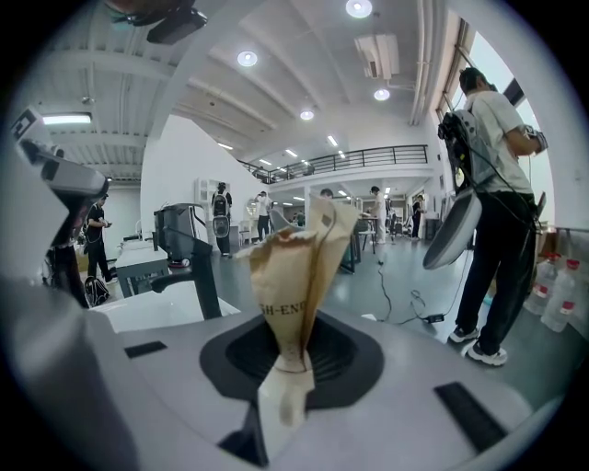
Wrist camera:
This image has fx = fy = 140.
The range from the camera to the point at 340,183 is 5.51 meters.
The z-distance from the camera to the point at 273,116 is 5.42 meters.
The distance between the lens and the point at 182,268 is 1.84 meters.
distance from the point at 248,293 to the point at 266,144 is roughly 7.79 meters
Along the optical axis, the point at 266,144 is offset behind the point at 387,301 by 5.68 meters.
